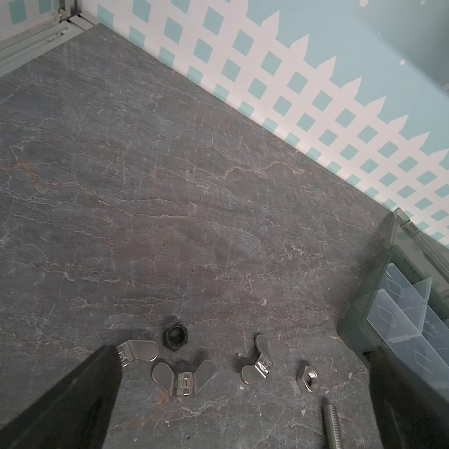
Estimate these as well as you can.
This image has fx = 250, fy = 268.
Could you tell me the side and height adjustment to line the gripper up with the silver hex nut seen at (308,376) (millimetres)?
78 right, then 189 down

Which way is the black nut seen at (175,336) from the fingertips, left or right, and how far (millimetres)?
63 left

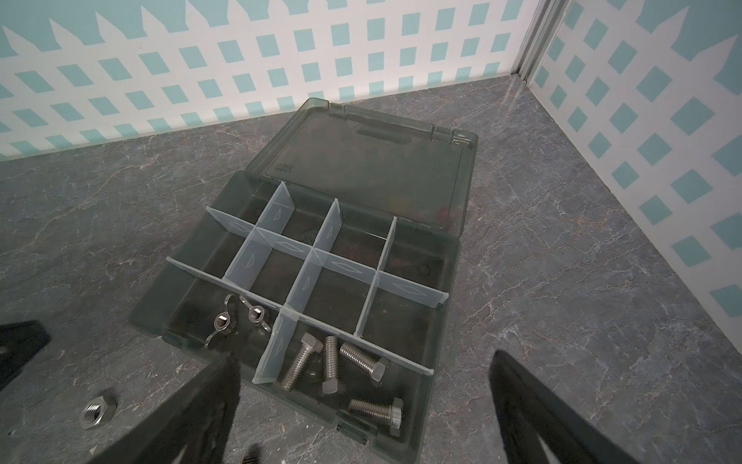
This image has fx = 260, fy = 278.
Could you tell me the side and height adjustment to line the gripper up with the silver hex nut seen at (96,412) (millimetres)?
264 left, then 186 down

